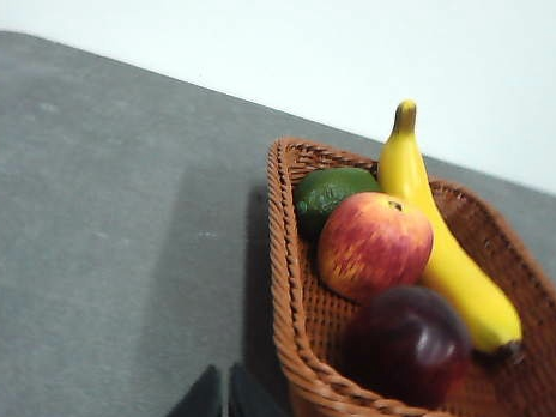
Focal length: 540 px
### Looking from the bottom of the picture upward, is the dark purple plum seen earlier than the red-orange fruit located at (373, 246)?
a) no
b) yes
b

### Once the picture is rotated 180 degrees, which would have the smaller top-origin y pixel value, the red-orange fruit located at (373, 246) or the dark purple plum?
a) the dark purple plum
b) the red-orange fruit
a

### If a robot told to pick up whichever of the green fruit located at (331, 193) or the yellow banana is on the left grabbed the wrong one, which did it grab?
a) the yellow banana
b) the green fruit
a

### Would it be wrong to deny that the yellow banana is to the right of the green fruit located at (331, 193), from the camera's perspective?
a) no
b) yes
b

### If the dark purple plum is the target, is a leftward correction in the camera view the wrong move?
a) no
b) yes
b

